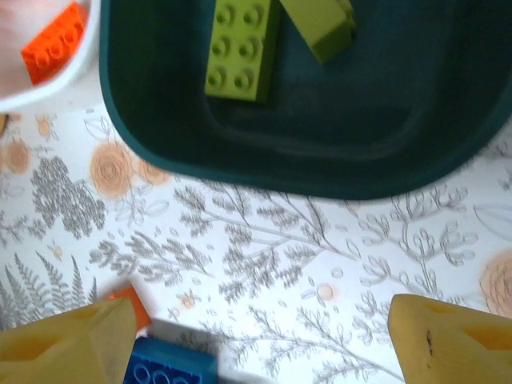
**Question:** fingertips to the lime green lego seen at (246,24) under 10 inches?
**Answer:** yes

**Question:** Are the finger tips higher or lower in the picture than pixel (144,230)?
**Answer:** lower

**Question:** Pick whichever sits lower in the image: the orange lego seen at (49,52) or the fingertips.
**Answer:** the fingertips

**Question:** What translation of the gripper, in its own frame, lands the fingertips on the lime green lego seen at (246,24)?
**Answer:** 0.3 inches left, 3.2 inches up, 4.4 inches forward

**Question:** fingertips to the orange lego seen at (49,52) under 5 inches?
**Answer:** no

